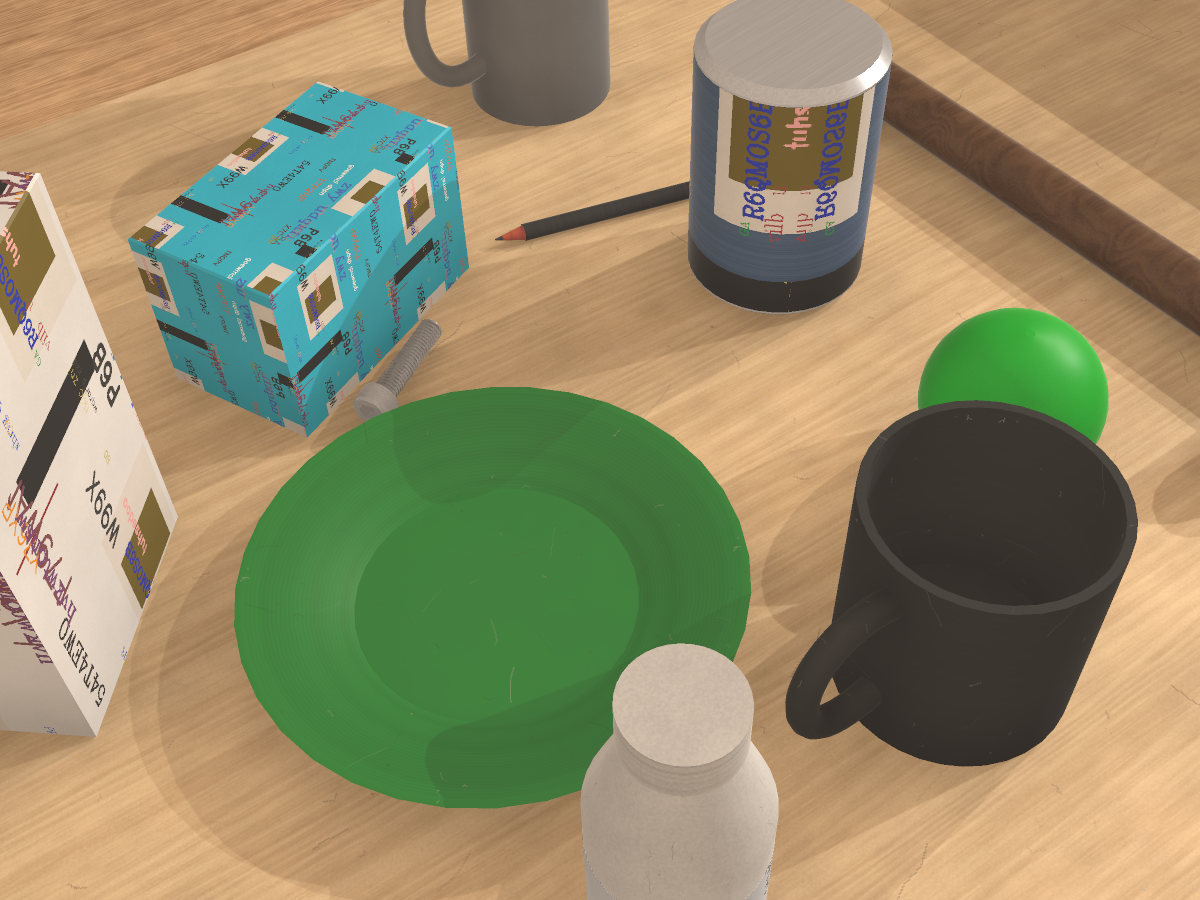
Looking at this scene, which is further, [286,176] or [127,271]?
[127,271]

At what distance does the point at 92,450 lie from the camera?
44.6cm

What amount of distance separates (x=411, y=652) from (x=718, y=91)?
23.0 centimetres

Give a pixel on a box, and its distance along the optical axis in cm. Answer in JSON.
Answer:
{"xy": [306, 254], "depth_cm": 50.5}

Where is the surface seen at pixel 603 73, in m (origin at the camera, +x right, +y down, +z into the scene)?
(0.002, -0.181, 0.677)

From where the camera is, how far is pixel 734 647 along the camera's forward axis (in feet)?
1.50

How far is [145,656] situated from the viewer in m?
0.48

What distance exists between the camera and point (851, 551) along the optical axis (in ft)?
1.39

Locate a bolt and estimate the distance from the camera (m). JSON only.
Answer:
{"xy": [397, 373], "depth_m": 0.553}

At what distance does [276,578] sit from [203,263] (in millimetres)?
116

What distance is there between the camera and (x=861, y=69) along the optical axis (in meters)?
0.51

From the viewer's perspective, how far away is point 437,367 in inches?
22.46

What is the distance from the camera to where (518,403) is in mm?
532

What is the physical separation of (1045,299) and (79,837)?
421mm

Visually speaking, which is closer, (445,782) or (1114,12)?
(445,782)

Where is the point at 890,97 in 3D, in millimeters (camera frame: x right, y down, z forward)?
(134, -163, 650)

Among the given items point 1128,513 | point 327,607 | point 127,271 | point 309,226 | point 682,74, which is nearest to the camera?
point 1128,513

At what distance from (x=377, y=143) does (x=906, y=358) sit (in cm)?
22.6

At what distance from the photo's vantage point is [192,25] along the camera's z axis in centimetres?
214.6
